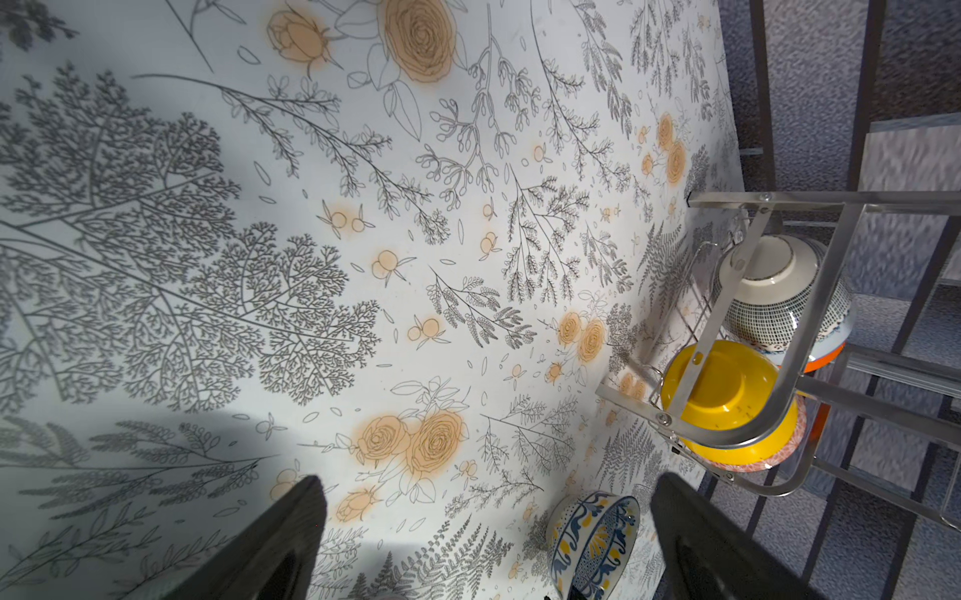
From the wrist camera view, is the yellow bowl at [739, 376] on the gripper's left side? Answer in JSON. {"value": false}
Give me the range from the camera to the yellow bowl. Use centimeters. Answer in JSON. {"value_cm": 28.9}
